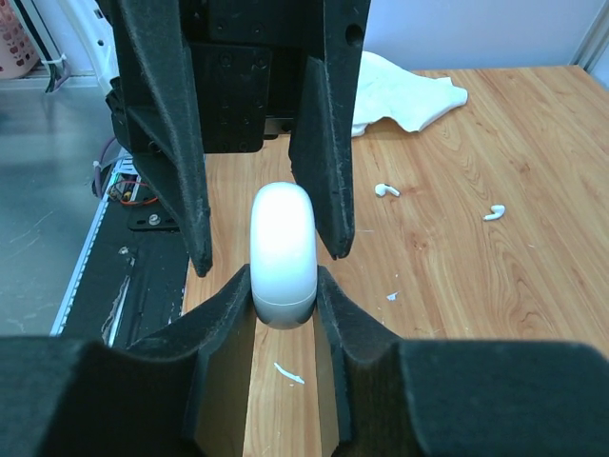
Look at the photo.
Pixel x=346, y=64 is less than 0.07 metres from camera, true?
No
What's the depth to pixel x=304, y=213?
0.117 metres
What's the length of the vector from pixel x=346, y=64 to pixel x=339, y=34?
0.011 metres
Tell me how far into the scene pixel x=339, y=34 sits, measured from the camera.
0.134 metres
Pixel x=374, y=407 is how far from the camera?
0.046 metres
